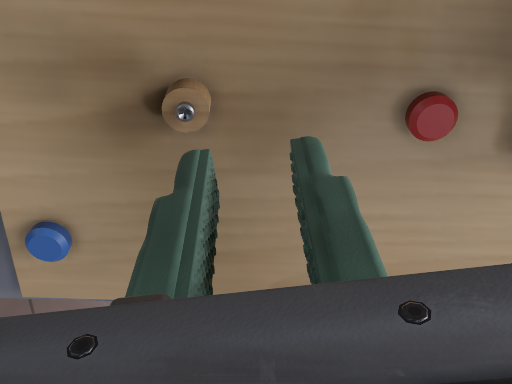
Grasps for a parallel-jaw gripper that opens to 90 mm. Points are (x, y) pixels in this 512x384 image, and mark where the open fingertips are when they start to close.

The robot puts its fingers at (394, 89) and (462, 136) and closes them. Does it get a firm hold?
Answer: Yes

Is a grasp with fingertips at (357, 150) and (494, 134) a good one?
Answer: No

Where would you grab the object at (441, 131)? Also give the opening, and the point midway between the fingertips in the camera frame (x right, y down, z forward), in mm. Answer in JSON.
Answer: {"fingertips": [[392, 145], [468, 81]], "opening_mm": 46, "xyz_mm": [87, -39, 235]}

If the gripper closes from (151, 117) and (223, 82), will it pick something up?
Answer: Yes

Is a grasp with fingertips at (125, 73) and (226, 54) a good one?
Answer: No

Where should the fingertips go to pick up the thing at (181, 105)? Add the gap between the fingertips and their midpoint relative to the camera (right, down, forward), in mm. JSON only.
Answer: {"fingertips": [[142, 89], [232, 116]], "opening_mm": 45, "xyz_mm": [-33, -43, 227]}

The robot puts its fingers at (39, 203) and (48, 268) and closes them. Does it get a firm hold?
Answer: Yes

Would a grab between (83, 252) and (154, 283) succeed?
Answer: No

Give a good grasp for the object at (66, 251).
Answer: [[11, 218], [89, 255]]

